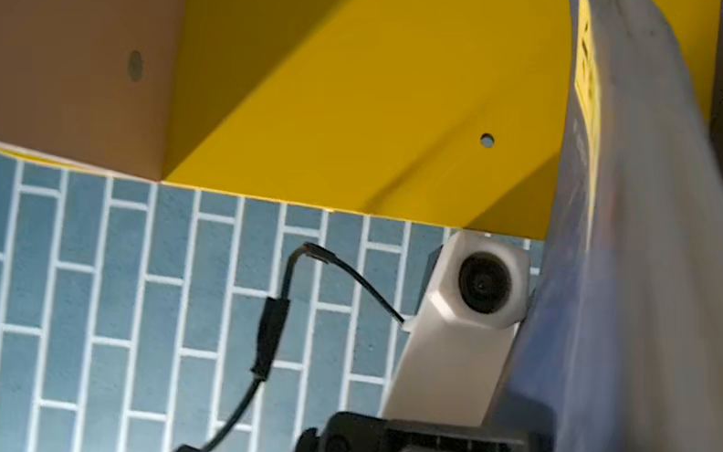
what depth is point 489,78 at Approximately 25.8 cm.
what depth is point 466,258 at Approximately 21.4 cm.
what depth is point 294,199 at Approximately 26.9 cm.
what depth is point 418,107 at Approximately 26.3 cm.
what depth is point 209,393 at Approximately 64.9 cm.
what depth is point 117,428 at Approximately 66.3 cm.
